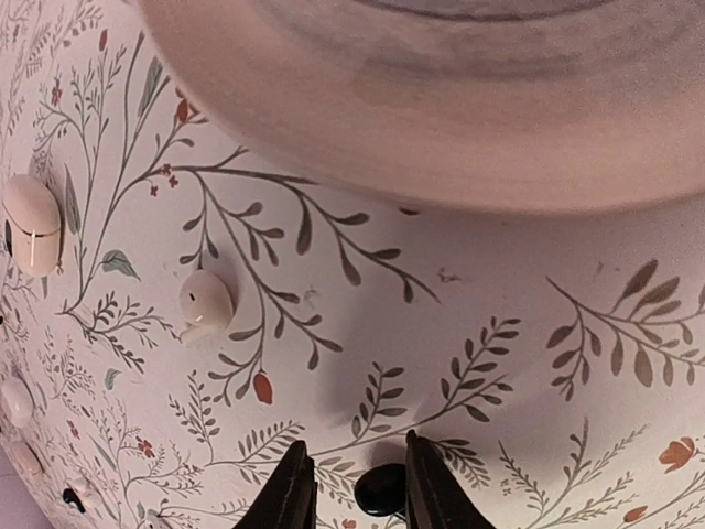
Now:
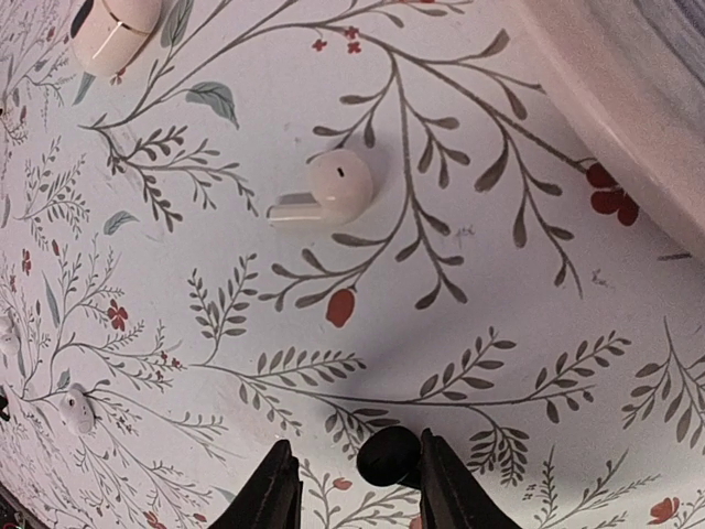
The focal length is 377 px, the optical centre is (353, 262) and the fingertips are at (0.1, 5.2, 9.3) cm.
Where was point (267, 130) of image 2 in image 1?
[156, 274]
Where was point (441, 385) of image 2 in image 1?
[365, 423]
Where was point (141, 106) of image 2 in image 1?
[82, 286]
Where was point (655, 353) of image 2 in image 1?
[558, 316]
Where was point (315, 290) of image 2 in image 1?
[241, 381]
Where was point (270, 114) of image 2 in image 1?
[152, 260]
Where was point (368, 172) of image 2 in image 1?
[219, 282]
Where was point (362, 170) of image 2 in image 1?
[212, 283]
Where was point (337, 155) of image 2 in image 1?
[189, 282]
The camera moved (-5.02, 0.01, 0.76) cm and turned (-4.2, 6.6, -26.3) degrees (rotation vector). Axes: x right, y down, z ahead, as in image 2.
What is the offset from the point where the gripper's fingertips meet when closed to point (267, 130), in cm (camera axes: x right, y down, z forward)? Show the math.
In image 1: (156, 274)
Lens distortion: too large to triangulate
Depth by eye ≈ 10.3 cm
Right of the camera ≈ -2.5 cm
Down from the camera ≈ -3.8 cm
From the fingertips = (right, down, depth) - fingertips = (-2.5, -3.8, 10.3) - (0.1, 5.2, 9.3) = (-2.6, -9.0, 1.0) cm
Between the fingers? no
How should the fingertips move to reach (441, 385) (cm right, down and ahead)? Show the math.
In image 1: (365, 423)
Lens distortion: small
Without the rotation = (365, 423) rotated by (4.2, -6.6, 26.3) degrees = (258, 373)
Shift in x = 258 - 441 = -183 px
Pixels from centre = 258 - 353 = -95 px
Depth = (focal length · move right - pixels from centre · move ahead) / shift = (377 · (-5.02) - (-95) · 0.76) / (-183) = (-1892.54 - (-72.2)) / (-183) = -1820.34 / (-183) = 9.9 cm
Right of the camera ≈ 2.4 cm
Down from the camera ≈ 3.4 cm
From the fingertips = (right, down, depth) - fingertips = (2.4, 3.4, 9.9) - (0.1, 5.2, 9.3) = (2.3, -1.8, 0.6) cm
Between the fingers? maybe
